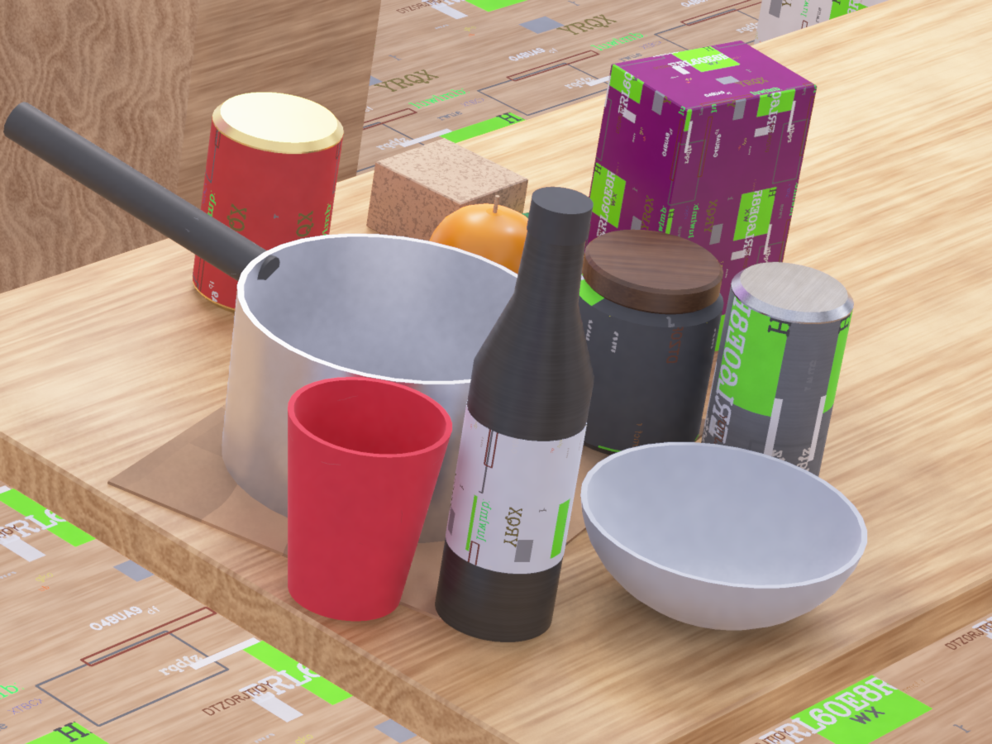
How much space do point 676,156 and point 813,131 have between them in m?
0.415

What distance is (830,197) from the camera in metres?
2.654

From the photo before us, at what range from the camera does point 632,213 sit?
7.819ft

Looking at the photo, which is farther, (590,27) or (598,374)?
(590,27)

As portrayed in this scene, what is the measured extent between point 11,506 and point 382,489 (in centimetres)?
147.9

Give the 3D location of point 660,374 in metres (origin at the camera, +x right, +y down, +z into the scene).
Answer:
(0.088, 0.001, 2.274)

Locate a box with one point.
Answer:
(703,152)

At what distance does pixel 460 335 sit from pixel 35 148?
0.823ft

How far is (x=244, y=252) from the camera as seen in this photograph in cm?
224.4

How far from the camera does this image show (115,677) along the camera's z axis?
3288 millimetres

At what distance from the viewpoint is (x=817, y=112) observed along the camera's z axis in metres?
2.772

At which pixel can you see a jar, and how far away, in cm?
[648,336], 226.2 cm

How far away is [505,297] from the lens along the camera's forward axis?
2.273m

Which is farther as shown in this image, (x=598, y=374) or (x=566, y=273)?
(x=598, y=374)

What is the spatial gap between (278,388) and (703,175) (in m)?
0.323

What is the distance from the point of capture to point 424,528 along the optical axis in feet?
7.163

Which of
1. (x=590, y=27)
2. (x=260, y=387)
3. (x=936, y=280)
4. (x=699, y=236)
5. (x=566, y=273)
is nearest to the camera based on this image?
(x=566, y=273)

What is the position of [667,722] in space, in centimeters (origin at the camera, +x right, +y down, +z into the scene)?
(8.4, 17.2, 206.9)

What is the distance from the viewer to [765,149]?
2385mm
